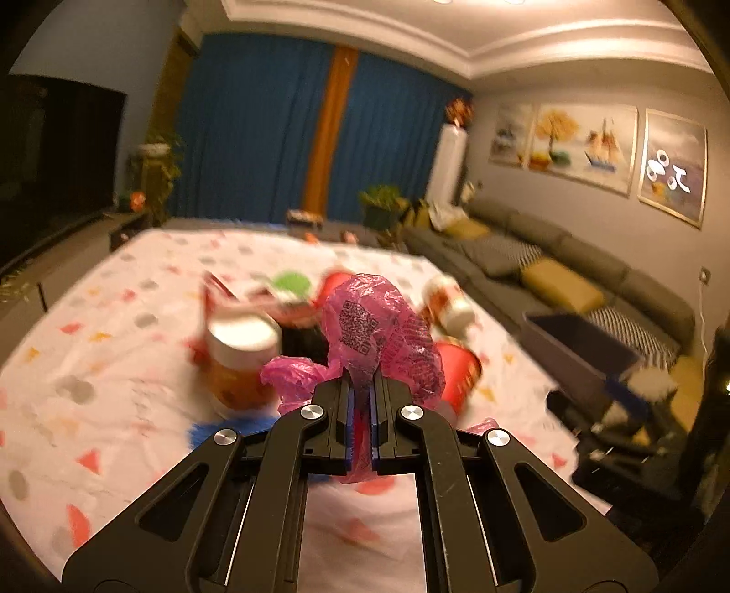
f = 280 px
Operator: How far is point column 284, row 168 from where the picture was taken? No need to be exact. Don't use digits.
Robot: Two hundred eighty-five centimetres
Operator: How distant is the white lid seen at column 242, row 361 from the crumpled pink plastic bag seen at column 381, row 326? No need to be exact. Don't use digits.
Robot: Thirteen centimetres
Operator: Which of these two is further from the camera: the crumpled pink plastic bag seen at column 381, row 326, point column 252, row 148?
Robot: Point column 252, row 148
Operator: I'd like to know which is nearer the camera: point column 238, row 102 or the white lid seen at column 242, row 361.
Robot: The white lid seen at column 242, row 361
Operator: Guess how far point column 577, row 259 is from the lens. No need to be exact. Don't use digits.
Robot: One hundred fifty-six centimetres
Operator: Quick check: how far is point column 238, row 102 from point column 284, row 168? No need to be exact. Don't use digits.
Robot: One hundred centimetres
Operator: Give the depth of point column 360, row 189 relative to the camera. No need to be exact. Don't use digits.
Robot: Three hundred nineteen centimetres
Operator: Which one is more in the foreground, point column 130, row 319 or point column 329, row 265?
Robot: Point column 130, row 319
